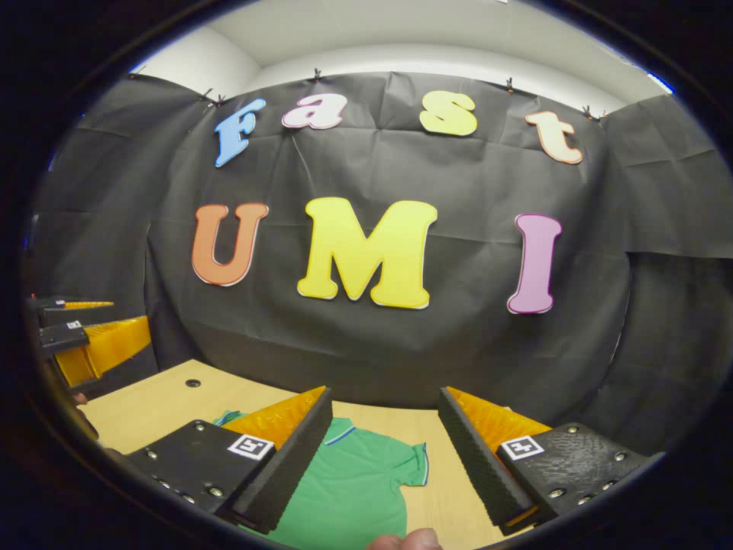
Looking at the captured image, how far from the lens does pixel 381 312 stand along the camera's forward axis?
0.614 meters

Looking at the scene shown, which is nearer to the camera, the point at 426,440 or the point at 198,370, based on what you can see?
the point at 426,440

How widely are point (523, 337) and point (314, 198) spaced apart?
2.405 ft

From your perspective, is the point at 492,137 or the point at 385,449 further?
the point at 492,137

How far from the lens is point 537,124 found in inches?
23.02

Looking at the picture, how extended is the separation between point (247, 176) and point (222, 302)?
18.52 inches

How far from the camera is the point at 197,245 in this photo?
2.303 feet

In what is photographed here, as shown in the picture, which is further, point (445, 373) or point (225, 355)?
point (225, 355)

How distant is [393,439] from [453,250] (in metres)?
0.557

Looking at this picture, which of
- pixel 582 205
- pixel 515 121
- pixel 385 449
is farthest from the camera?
pixel 515 121

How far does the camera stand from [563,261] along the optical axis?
1.726 ft

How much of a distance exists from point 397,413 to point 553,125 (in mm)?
1299

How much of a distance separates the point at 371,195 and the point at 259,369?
0.676 m

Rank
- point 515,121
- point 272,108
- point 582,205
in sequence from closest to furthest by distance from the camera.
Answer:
point 582,205
point 515,121
point 272,108

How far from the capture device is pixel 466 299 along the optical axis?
579mm

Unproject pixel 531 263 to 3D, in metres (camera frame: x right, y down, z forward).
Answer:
(0.439, -0.037, 0.546)

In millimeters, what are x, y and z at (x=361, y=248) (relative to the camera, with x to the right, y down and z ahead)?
(-13, -77, 630)

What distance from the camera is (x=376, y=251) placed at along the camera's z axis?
624 mm

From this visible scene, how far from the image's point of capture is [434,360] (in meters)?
0.590

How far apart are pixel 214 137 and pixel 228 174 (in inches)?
11.77

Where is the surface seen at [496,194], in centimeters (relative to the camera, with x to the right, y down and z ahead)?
(36.6, -26.6, 59.4)

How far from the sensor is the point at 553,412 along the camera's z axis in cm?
51.2

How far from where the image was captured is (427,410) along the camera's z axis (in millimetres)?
592
